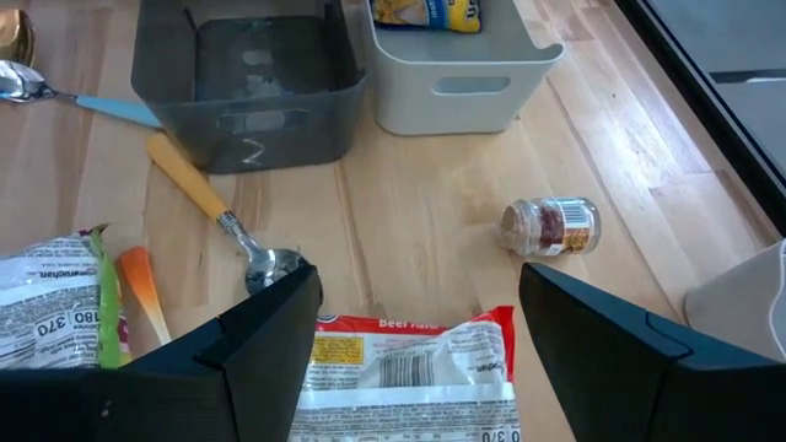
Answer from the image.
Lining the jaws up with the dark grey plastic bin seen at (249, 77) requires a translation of 5.3 inches to the left and 1.9 inches up.
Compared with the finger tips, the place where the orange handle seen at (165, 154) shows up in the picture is higher.
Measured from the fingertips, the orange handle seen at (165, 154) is 10.5 inches away.
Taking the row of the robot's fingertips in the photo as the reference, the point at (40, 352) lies below it.
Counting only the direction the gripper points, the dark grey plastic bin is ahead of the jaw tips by 10.7 inches.
